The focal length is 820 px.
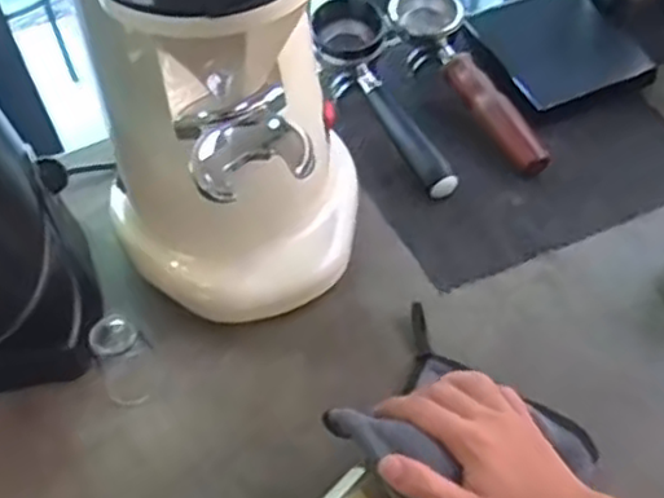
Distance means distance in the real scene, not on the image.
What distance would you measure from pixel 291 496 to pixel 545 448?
0.173m

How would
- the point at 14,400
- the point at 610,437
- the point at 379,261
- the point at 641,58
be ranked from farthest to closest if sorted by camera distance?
the point at 641,58
the point at 379,261
the point at 14,400
the point at 610,437

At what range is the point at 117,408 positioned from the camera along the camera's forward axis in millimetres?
620

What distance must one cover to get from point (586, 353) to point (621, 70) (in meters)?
0.345

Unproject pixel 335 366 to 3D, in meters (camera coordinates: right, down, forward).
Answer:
(0.003, 0.090, 0.623)

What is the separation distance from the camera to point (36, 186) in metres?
0.631

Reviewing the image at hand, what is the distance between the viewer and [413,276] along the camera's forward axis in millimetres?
681

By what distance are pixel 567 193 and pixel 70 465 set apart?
0.468 m

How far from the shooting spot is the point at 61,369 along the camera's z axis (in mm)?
633

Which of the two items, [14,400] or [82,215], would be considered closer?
[14,400]

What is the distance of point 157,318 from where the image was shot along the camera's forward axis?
66.3 centimetres

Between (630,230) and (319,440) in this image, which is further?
(630,230)

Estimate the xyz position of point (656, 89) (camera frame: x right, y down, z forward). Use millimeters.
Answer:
(315, -154, 793)

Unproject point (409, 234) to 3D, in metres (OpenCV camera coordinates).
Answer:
(0.067, -0.012, 0.703)

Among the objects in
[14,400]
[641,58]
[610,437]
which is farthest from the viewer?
[641,58]

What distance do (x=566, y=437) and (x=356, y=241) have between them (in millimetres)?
246

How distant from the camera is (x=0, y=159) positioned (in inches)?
23.81

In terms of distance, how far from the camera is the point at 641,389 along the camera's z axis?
0.600 metres

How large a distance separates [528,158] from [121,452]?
0.419 m

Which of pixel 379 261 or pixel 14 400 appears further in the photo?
pixel 379 261

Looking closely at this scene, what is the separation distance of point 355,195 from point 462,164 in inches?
4.32

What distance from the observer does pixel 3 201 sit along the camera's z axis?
0.615 metres

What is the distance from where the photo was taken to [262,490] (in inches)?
22.31
